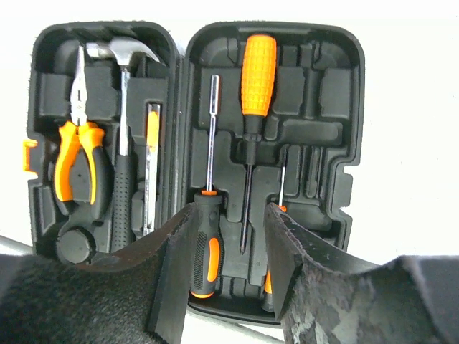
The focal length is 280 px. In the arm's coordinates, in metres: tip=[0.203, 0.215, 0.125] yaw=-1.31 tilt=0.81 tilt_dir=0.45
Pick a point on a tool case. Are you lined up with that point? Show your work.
Tool case: at (313, 122)
Going straight down, the gripper lands at: (252, 188)
Offset right in the picture ≈ 0.049 m
Offset up in the picture ≈ 0.057 m
Picture right, in the arm's axes = (cos(yaw), sin(yaw)) = (cos(-1.31), sin(-1.31)) = (0.258, -0.966)
Picture up, in the arm's axes = (-sin(yaw), cos(yaw)) = (0.966, 0.258)
Move = offset right · picture right + offset up · picture up = 0.049 · (0.258, -0.966) + 0.057 · (0.966, 0.258) = (0.068, -0.033) m
Goal = tip + move = (0.203, 0.215) + (0.068, -0.033) = (0.271, 0.182) m
Length of the move = √(0.068² + (-0.033)²) = 0.076 m
Lined up (within 0.02 m)? 0.076 ≥ 0.02, so no
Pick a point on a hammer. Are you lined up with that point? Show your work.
Hammer: at (125, 49)
Going straight down, the gripper lands at: (252, 188)
Offset right in the picture ≈ -0.115 m
Offset up in the picture ≈ 0.122 m
Picture right, in the arm's axes = (cos(yaw), sin(yaw)) = (cos(-1.31), sin(-1.31)) = (0.258, -0.966)
Picture up, in the arm's axes = (-sin(yaw), cos(yaw)) = (0.966, 0.258)
Move = offset right · picture right + offset up · picture up = -0.115 · (0.258, -0.966) + 0.122 · (0.966, 0.258) = (0.088, 0.143) m
Goal = tip + move = (0.203, 0.215) + (0.088, 0.143) = (0.291, 0.358) m
Length of the move = √(0.088² + 0.143²) = 0.168 m
Lined up (within 0.02 m)? 0.168 ≥ 0.02, so no
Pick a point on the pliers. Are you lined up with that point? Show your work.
Pliers: at (79, 132)
Going straight down, the gripper lands at: (252, 188)
Offset right in the picture ≈ -0.166 m
Offset up in the picture ≈ 0.049 m
Picture right, in the arm's axes = (cos(yaw), sin(yaw)) = (cos(-1.31), sin(-1.31)) = (0.258, -0.966)
Picture up, in the arm's axes = (-sin(yaw), cos(yaw)) = (0.966, 0.258)
Move = offset right · picture right + offset up · picture up = -0.166 · (0.258, -0.966) + 0.049 · (0.966, 0.258) = (0.005, 0.173) m
Goal = tip + move = (0.203, 0.215) + (0.005, 0.173) = (0.208, 0.388) m
Length of the move = √(0.005² + 0.173²) = 0.173 m
Lined up (within 0.02 m)? 0.173 ≥ 0.02, so no
